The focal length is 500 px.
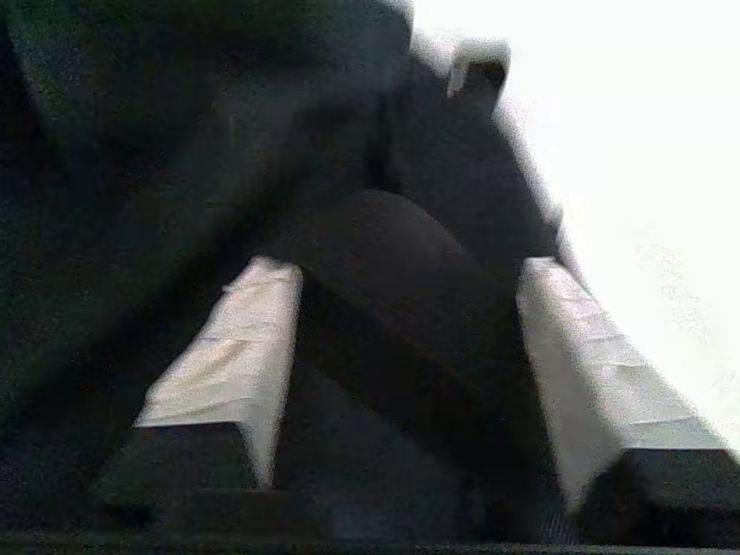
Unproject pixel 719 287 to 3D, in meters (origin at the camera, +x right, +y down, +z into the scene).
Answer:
(0.238, 0.007, 0.338)

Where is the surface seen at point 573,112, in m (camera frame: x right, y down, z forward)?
(0.177, -0.143, 0.434)

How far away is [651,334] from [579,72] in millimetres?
278

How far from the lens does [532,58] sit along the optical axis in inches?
18.25

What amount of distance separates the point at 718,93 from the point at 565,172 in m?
0.226

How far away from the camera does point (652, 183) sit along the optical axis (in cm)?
39.4

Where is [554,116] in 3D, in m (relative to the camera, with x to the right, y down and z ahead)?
(0.158, -0.138, 0.427)

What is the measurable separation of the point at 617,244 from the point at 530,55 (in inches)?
8.50

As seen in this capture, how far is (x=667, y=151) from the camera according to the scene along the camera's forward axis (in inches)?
16.51

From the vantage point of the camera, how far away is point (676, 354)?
0.996 ft

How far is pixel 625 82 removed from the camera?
47.0 cm

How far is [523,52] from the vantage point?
18.27 inches

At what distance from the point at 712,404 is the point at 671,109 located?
0.961ft

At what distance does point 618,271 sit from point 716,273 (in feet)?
0.241

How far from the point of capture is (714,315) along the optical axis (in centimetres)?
32.4

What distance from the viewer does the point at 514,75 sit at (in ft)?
1.461

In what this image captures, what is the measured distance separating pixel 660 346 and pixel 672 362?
11 millimetres

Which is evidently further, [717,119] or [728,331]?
[717,119]

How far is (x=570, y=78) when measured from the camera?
1.515 feet
